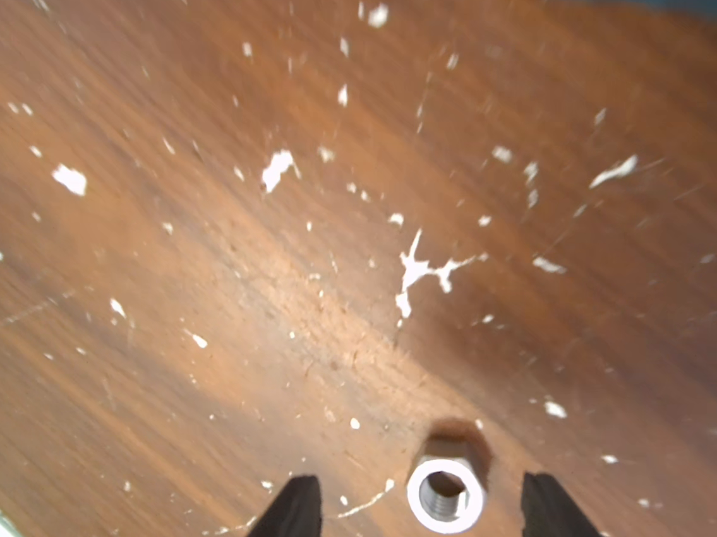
(1) In the approach direction, what's the distance between the fingertips and the shiny silver hexagonal nut located at (444, 488) (centimeters)? Answer in a sentence.
Solution: The axial distance from the jaws to the shiny silver hexagonal nut located at (444, 488) is 3.3 cm.
(2) lateral delta fingertips to the shiny silver hexagonal nut located at (444, 488)
(Unit: centimeters) Answer in a sentence.
Solution: Lining my fingers up with the shiny silver hexagonal nut located at (444, 488) takes a sideways move of 0.8 cm right.
